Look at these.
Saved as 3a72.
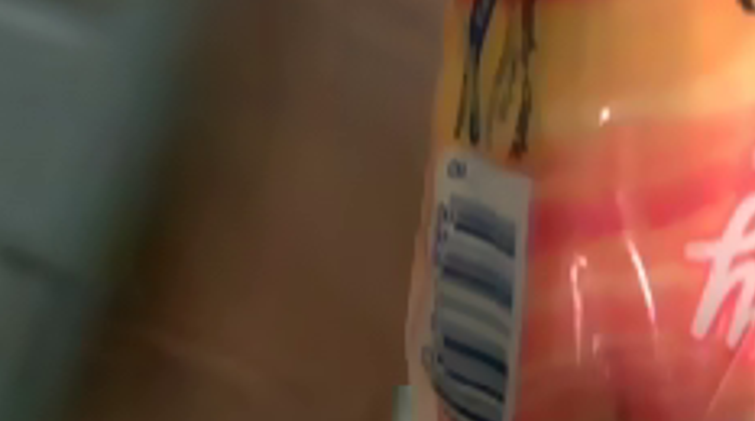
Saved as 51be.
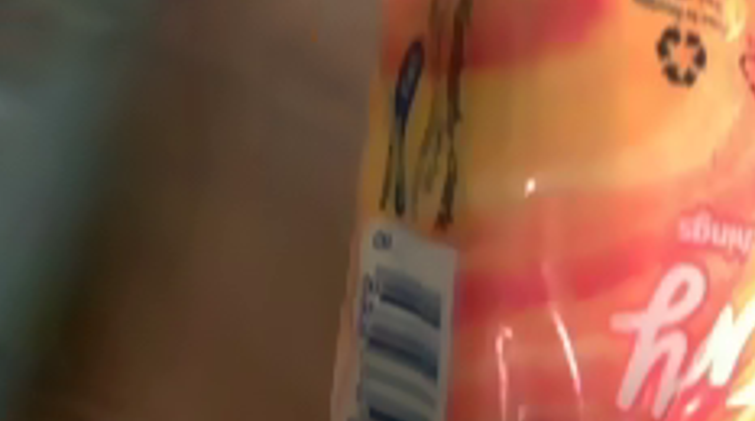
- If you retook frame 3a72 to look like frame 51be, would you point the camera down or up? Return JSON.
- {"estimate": "up"}
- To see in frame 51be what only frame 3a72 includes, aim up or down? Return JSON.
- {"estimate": "down"}
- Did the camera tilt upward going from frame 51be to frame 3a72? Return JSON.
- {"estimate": "no"}
